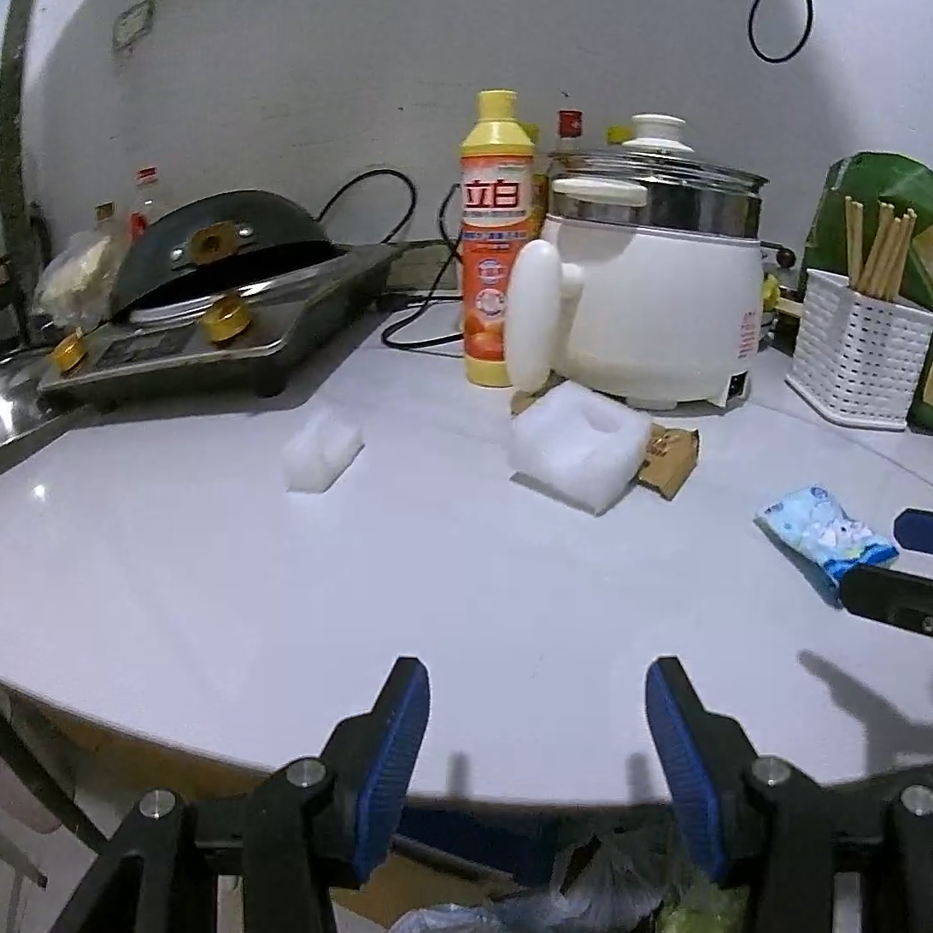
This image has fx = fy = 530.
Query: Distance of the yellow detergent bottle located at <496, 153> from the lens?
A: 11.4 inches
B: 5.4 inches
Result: A
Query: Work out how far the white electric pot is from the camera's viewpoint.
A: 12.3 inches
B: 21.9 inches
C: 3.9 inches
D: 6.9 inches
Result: A
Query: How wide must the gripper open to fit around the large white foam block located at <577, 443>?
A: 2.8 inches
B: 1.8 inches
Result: A
